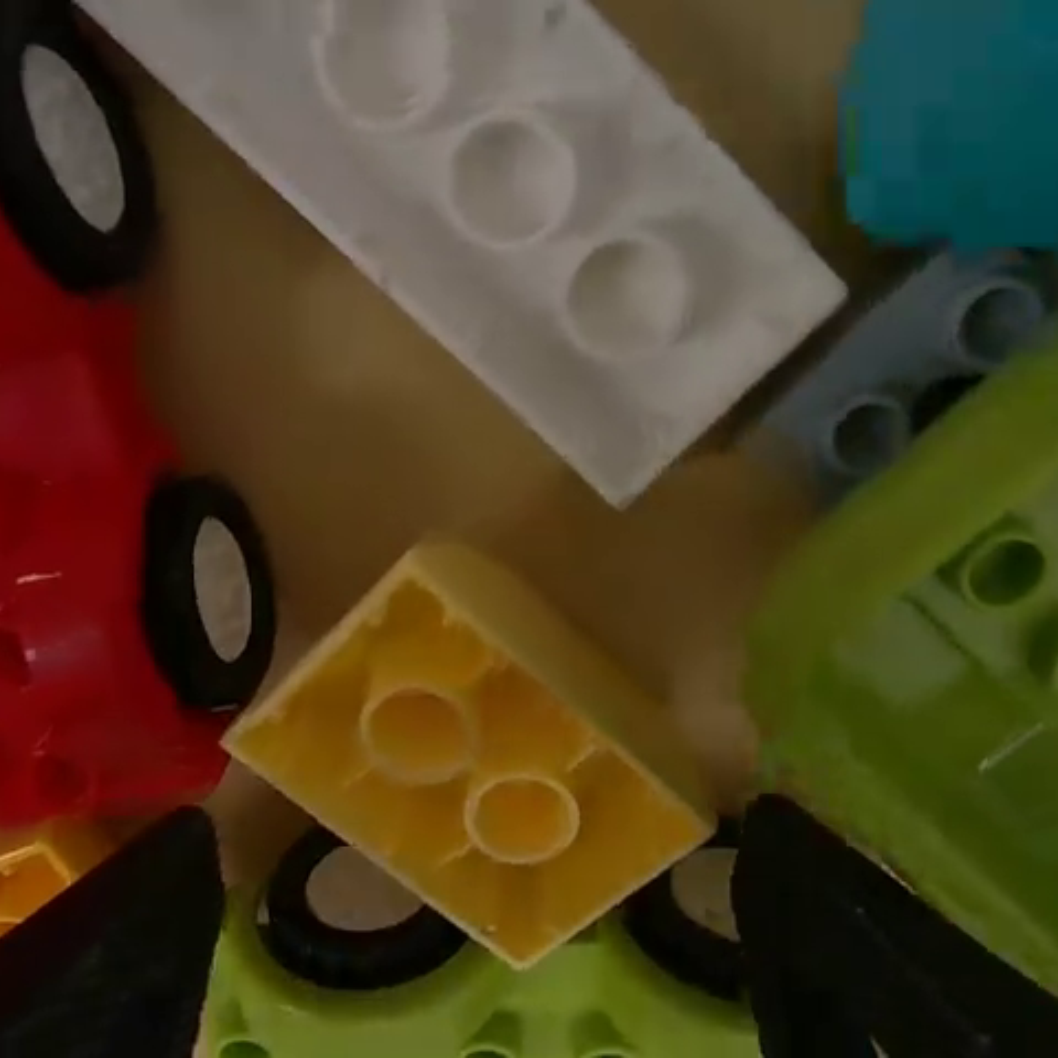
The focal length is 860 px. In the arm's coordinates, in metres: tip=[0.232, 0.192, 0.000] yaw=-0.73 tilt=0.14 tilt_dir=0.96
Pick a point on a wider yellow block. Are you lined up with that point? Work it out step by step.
Wider yellow block: pixel (455, 732)
Where the gripper would land: (482, 835)
Offset right in the picture ≈ -0.003 m
Offset up in the picture ≈ 0.012 m
Picture right, in the arm's axes = (cos(yaw), sin(yaw)) = (cos(-0.73), sin(-0.73)) = (0.745, -0.667)
Picture up, in the arm's axes = (-sin(yaw), cos(yaw)) = (0.667, 0.745)
Move = offset right × picture right + offset up × picture up = -0.003 × (0.745, -0.667) + 0.012 × (0.667, 0.745) = (0.006, 0.011) m
Goal = tip + move = (0.232, 0.192) + (0.006, 0.011) = (0.238, 0.203) m
Distance to move = √(0.006² + 0.011²) = 0.013 m
Lined up (within 0.02 m)? 0.013 < 0.02, so yes
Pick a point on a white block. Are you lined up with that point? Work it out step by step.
White block: pixel (490, 153)
Where the gripper would land: (482, 835)
Offset right in the picture ≈ 0.001 m
Offset up in the picture ≈ 0.072 m
Picture right, in the arm's axes = (cos(yaw), sin(yaw)) = (cos(-0.73), sin(-0.73)) = (0.745, -0.667)
Picture up, in the arm's axes = (-sin(yaw), cos(yaw)) = (0.667, 0.745)
Move = offset right × picture right + offset up × picture up = 0.001 × (0.745, -0.667) + 0.072 × (0.667, 0.745) = (0.049, 0.053) m
Goal = tip + move = (0.232, 0.192) + (0.049, 0.053) = (0.281, 0.245) m
Distance to move = √(0.049² + 0.053²) = 0.072 m
Lined up (within 0.02 m)? 0.072 ≥ 0.02, so no
